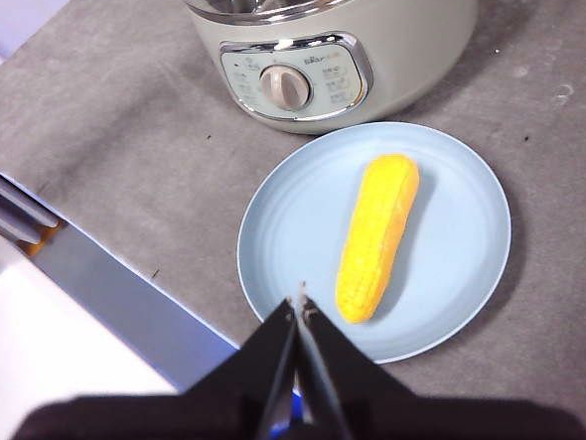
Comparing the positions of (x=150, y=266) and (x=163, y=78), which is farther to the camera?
(x=163, y=78)

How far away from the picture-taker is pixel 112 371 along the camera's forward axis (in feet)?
1.325

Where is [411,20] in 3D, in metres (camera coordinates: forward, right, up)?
(0.323, 0.085, 0.144)

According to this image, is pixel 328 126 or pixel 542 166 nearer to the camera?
pixel 542 166

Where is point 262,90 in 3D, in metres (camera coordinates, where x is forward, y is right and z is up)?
(0.362, -0.024, 0.104)

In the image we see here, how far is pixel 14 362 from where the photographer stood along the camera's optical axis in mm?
426

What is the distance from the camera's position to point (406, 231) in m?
0.339

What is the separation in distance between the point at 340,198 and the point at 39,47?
60.7 centimetres

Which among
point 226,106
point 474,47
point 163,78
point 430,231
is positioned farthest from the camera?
point 163,78

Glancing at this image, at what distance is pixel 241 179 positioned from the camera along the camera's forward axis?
0.428 m

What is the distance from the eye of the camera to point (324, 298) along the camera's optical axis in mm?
332

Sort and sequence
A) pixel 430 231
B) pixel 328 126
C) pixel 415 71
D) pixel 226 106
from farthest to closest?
pixel 226 106
pixel 328 126
pixel 415 71
pixel 430 231

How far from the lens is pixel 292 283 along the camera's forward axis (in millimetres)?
348

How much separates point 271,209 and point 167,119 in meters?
0.207

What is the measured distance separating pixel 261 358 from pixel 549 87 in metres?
0.378

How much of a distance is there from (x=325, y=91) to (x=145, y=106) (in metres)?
0.279

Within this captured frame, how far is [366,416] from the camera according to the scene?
2.37 inches

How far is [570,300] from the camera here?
282mm

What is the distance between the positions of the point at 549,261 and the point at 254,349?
0.887 feet

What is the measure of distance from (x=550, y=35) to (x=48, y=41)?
0.700m

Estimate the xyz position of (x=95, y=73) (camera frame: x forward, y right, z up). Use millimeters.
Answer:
(614, -267, 198)

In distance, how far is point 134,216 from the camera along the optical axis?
44.7 cm
